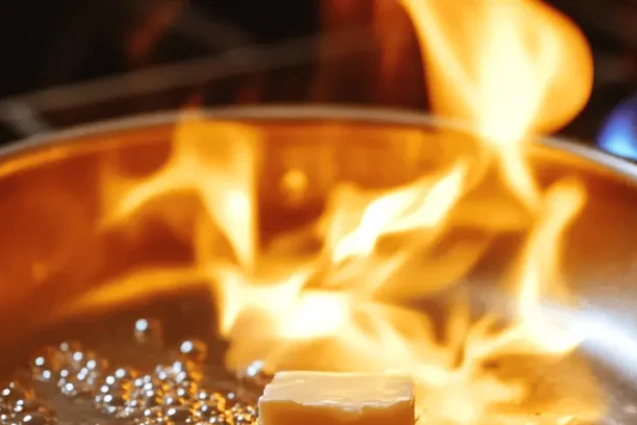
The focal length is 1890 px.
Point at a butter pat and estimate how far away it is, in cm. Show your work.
Position in the image: (337, 407)
Edge pixels: (258, 406), (413, 409)
Size in the image = sqrt((413 - 258)**2 + (409 - 406)**2) = 155 px
Actual size ~ 4.5 cm
Distance from the camera = focal length * actual size / size in the image = 1890 * 4.5 / 155 = 54.9 cm
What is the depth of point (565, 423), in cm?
58.0
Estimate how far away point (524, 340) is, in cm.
62.9
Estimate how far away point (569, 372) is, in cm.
61.3
